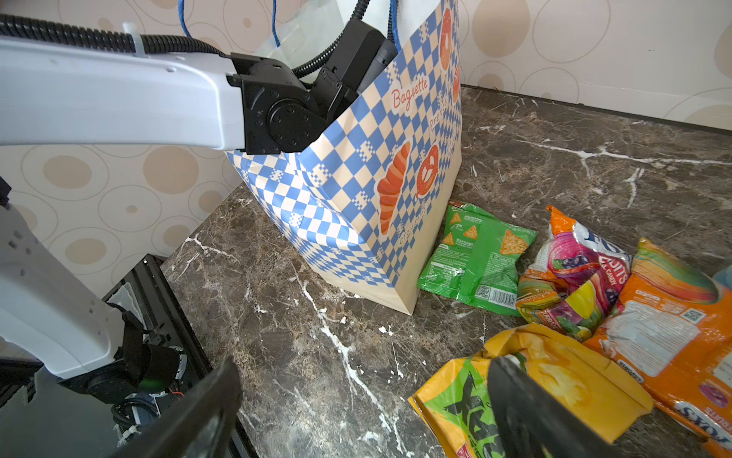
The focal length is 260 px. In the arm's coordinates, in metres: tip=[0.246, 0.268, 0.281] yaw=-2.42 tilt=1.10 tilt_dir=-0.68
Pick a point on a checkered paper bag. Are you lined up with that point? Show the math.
Checkered paper bag: at (357, 178)
Going straight down, the gripper lands at: (429, 399)
Error right in the picture ≈ -0.012 m
Error up in the picture ≈ 0.118 m
Picture right, in the arm's axes = (cos(yaw), sin(yaw)) = (cos(-2.42), sin(-2.42)) = (-0.751, -0.661)
Picture up, in the arm's axes = (-sin(yaw), cos(yaw)) = (0.661, -0.751)
Move = error right × picture right + error up × picture up = -0.012 × (-0.751, -0.661) + 0.118 × (0.661, -0.751) = (0.087, -0.081) m
Target = tip + move = (0.246, 0.268) + (0.087, -0.081) = (0.333, 0.187) m
Length of the move = √(0.087² + (-0.081)²) = 0.119 m
Lined up (within 0.02 m)? 0.119 ≥ 0.02, so no
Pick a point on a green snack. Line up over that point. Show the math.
Green snack: at (475, 258)
Going straight down, the gripper lands at: (429, 399)
Error right in the picture ≈ 0.080 m
Error up in the picture ≈ 0.141 m
Picture right, in the arm's axes = (cos(yaw), sin(yaw)) = (cos(-2.42), sin(-2.42)) = (-0.751, -0.661)
Picture up, in the arm's axes = (-sin(yaw), cos(yaw)) = (0.661, -0.751)
Move = error right × picture right + error up × picture up = 0.080 × (-0.751, -0.661) + 0.141 × (0.661, -0.751) = (0.033, -0.159) m
Target = tip + move = (0.246, 0.268) + (0.033, -0.159) = (0.279, 0.109) m
Length of the move = √(0.033² + (-0.159)²) = 0.162 m
Lined up before moving (within 0.02 m)? 0.162 ≥ 0.02, so no
